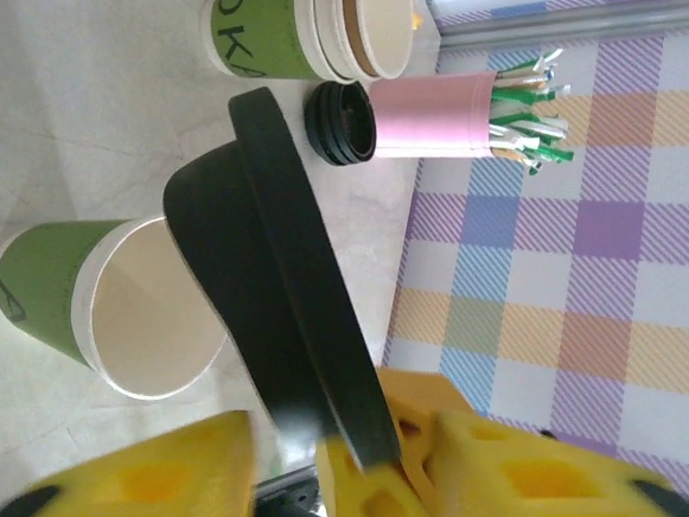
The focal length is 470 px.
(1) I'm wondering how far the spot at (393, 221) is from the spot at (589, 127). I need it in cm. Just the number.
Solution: 35.2
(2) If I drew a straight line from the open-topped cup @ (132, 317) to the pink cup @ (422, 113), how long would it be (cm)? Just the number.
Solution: 43.0
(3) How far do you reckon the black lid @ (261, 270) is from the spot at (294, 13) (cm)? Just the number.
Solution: 27.4
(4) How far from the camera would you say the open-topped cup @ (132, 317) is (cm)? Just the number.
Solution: 26.8
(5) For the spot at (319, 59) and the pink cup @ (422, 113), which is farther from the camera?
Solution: pink cup @ (422, 113)
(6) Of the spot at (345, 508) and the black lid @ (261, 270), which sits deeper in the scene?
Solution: spot at (345, 508)
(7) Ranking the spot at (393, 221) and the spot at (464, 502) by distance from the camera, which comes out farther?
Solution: spot at (393, 221)
